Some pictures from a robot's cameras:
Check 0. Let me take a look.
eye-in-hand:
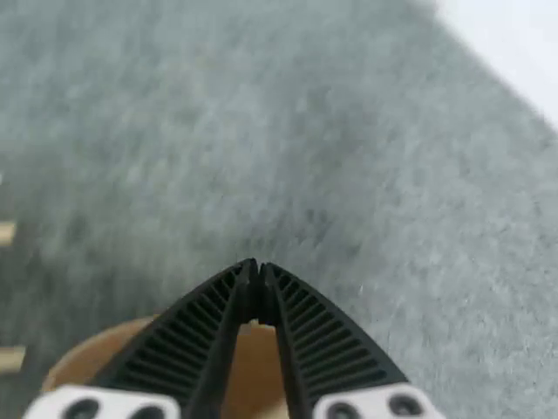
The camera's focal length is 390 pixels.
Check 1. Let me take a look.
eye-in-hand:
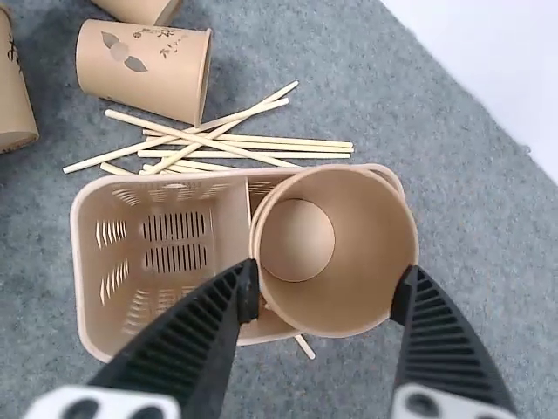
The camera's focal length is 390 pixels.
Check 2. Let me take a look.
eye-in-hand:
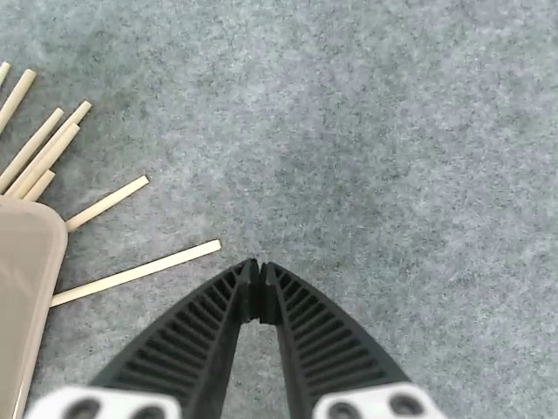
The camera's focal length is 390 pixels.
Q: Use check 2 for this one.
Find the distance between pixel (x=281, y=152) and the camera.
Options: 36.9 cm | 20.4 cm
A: 20.4 cm
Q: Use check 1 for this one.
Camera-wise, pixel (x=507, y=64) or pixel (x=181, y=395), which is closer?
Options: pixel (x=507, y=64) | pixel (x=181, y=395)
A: pixel (x=181, y=395)
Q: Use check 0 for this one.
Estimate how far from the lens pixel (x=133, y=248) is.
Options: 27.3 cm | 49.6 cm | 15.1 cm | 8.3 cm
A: 15.1 cm
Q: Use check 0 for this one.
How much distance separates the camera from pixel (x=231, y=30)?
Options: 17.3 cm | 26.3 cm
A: 17.3 cm
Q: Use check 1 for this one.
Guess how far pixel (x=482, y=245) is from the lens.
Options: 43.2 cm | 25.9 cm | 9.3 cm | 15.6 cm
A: 43.2 cm
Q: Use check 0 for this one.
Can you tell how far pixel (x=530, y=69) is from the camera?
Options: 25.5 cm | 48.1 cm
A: 25.5 cm
